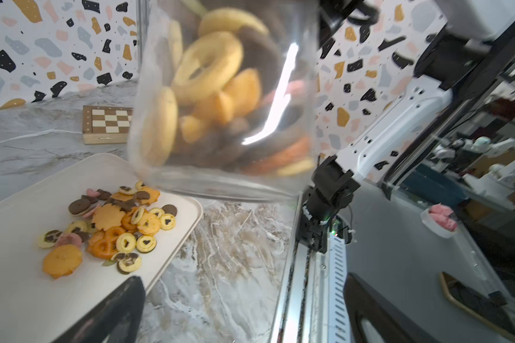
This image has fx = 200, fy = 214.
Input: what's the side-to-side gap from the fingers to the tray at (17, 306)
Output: 26.9 centimeters to the left
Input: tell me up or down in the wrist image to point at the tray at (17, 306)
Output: down
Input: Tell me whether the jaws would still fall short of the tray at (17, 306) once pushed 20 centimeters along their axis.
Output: no
